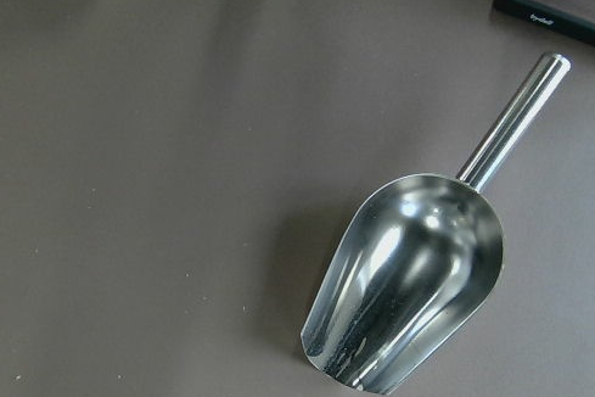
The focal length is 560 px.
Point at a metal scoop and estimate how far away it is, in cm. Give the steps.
Pixel: (416, 264)
Opposite edges: (405, 177), (499, 270)
Span in pixels = sqrt((499 - 405)^2 + (270 - 177)^2) = 132 px
Real span ≈ 8.1 cm
Distance = focal length * real span / span in pixels = 560 * 8.1 / 132 = 34.4 cm
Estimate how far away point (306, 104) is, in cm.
37.9
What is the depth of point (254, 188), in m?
0.38
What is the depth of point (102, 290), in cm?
36.8
